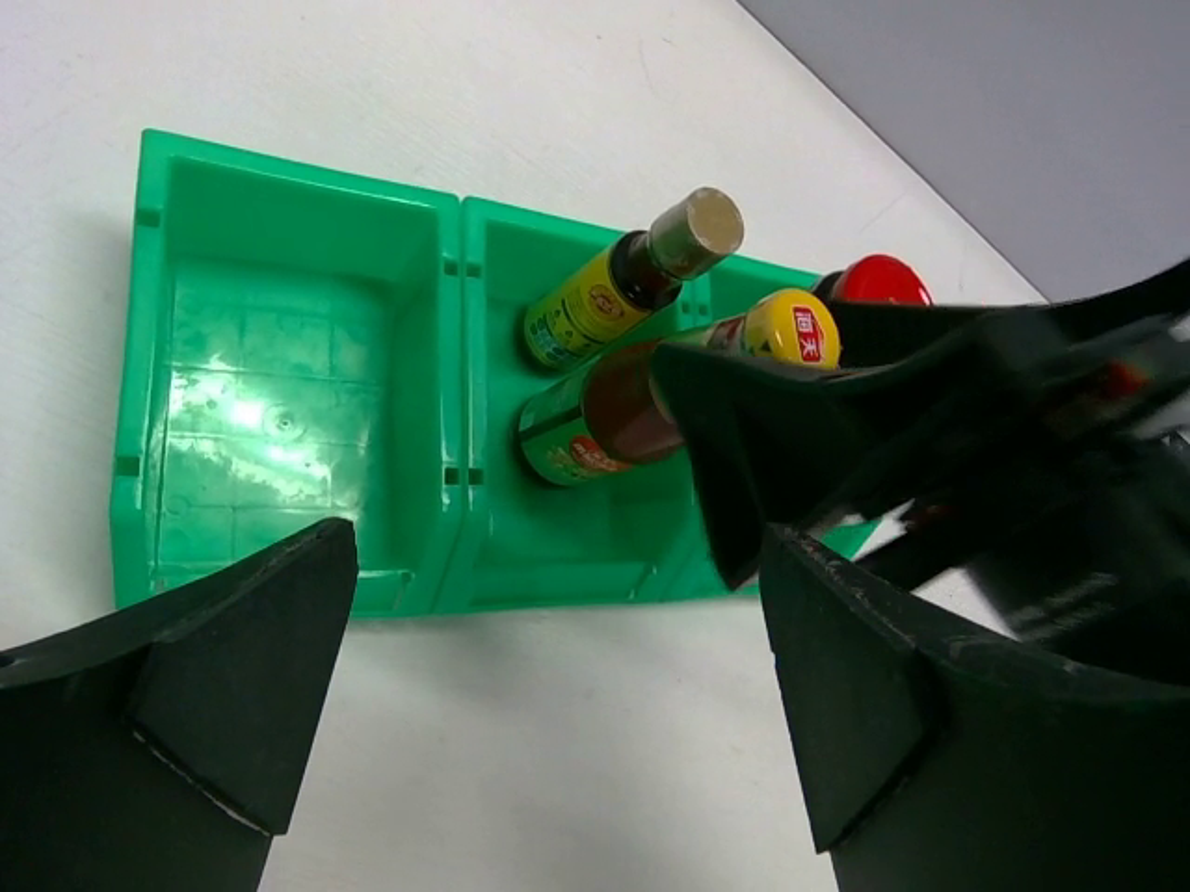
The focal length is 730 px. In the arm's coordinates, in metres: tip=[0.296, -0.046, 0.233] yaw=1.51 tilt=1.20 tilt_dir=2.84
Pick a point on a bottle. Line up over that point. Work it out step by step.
Bottle: at (629, 279)
Going straight down, the gripper lands at: (326, 591)
Error right in the image: about 0.089 m
Error up in the image: about 0.127 m
Image right, in the arm's axes = (cos(yaw), sin(yaw)) = (cos(1.51), sin(1.51)) = (0.061, 0.998)
Image up, in the arm's axes = (-sin(yaw), cos(yaw)) = (-0.998, 0.061)
Move = error right * image right + error up * image up = 0.089 * (0.061, 0.998) + 0.127 * (-0.998, 0.061) = (-0.121, 0.097) m
Target = tip + move = (0.296, -0.046) + (-0.121, 0.097) = (0.175, 0.051) m
Distance to move = sqrt((-0.121)^2 + 0.097^2) = 0.155 m
Lined up already (within 0.02 m)? 0.155 >= 0.02, so no
